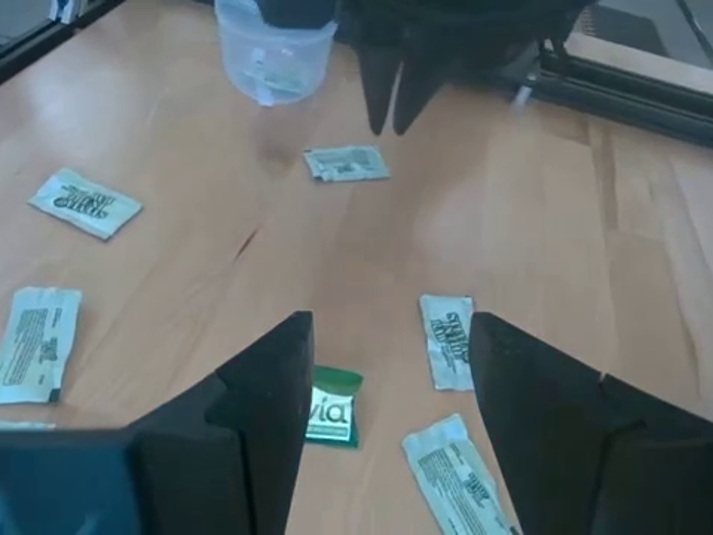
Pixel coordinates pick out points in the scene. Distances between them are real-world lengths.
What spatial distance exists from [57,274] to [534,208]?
1.057 feet

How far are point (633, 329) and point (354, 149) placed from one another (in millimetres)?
231

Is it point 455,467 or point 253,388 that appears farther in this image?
point 455,467

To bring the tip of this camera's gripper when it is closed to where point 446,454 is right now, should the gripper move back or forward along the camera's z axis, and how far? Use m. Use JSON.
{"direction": "forward", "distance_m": 0.128}

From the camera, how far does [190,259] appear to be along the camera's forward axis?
285 mm

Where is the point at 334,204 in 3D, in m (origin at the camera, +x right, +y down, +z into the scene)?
(-0.015, -0.044, 0.336)

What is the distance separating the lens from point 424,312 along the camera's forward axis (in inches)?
11.39

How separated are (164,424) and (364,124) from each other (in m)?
0.371

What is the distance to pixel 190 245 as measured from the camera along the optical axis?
29.1cm

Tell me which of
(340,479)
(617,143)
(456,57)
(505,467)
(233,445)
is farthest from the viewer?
(617,143)

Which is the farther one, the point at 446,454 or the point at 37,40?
the point at 37,40

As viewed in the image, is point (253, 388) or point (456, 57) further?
point (456, 57)

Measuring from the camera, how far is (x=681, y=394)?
0.285 meters

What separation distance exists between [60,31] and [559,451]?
508 mm

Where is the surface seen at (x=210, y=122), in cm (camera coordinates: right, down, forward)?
(-11.3, -11.2, 36.9)

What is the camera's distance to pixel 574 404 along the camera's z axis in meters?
0.068

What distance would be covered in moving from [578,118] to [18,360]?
485mm

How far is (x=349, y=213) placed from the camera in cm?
33.3

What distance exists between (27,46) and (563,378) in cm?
48.1

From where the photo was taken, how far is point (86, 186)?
30.6 centimetres

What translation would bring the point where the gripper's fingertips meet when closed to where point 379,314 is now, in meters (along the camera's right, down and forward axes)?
(0.005, 0.009, 0.174)

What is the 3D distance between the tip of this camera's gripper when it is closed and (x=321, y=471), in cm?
13.8

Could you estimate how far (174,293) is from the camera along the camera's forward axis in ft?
0.879

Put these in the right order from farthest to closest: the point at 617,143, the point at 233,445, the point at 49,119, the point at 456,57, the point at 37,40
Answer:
the point at 617,143
the point at 37,40
the point at 49,119
the point at 456,57
the point at 233,445

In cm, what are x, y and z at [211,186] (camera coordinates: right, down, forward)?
(-9.9, -5.5, 32.6)

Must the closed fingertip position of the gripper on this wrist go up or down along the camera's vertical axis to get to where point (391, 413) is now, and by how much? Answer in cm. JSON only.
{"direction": "down", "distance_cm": 5.6}

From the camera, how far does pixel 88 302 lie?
25.5 cm
